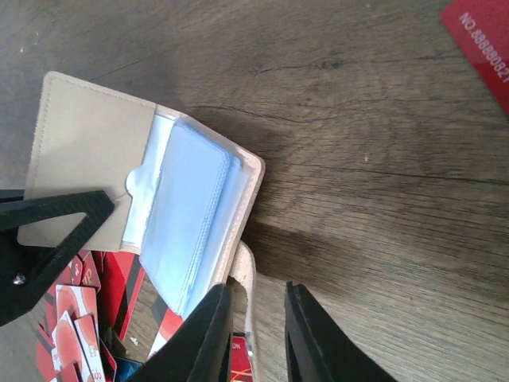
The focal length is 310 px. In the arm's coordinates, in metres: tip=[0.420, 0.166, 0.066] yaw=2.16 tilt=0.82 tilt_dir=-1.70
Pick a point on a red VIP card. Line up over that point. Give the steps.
Red VIP card: at (478, 24)
Spot straight below the gripper: (329, 276)
Offset right in the picture ~ 0.056 m
Offset up in the picture ~ 0.089 m
Picture right, in the arm's axes = (cos(yaw), sin(yaw)) = (cos(2.16), sin(2.16)) = (-0.556, 0.831)
Picture up, in the arm's axes = (-sin(yaw), cos(yaw)) = (-0.831, -0.556)
Move = offset right * picture right + offset up * picture up = 0.056 * (-0.556, 0.831) + 0.089 * (-0.831, -0.556) = (-0.105, -0.003) m
Target = tip + move = (0.420, 0.166) + (-0.105, -0.003) = (0.315, 0.163) m
Length of the move = sqrt((-0.105)**2 + (-0.003)**2) = 0.105 m
Lined up before moving (within 0.02 m)? 0.105 >= 0.02, so no
